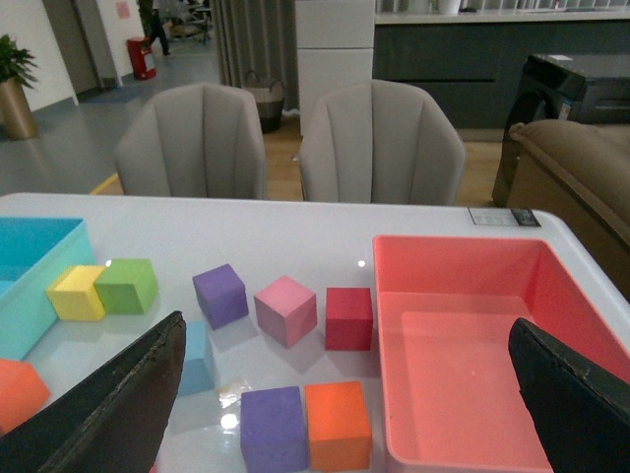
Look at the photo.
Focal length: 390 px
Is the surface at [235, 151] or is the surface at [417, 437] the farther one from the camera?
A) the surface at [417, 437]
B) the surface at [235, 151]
B) the surface at [235, 151]

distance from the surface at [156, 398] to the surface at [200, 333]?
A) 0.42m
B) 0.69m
A) 0.42m

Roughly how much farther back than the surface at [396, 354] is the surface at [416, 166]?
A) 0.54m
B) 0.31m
A) 0.54m

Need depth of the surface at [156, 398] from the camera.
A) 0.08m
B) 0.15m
A) 0.08m

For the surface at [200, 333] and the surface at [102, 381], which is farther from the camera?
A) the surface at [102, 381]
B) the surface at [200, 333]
B) the surface at [200, 333]

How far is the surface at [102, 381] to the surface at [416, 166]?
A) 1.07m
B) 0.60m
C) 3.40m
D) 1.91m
A) 1.07m

